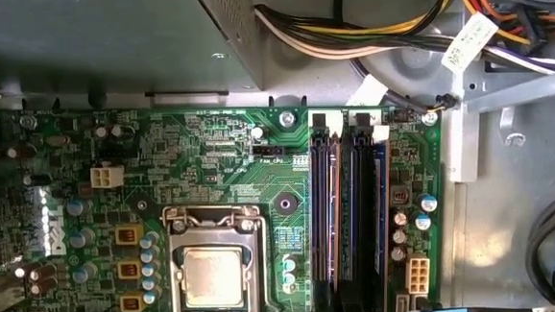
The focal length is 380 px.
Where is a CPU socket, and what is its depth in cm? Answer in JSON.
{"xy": [217, 241], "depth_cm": 19.6}
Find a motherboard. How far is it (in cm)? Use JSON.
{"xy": [156, 227], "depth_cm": 19.8}
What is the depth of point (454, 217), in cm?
21.5
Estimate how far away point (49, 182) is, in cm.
19.4
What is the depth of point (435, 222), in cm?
20.2
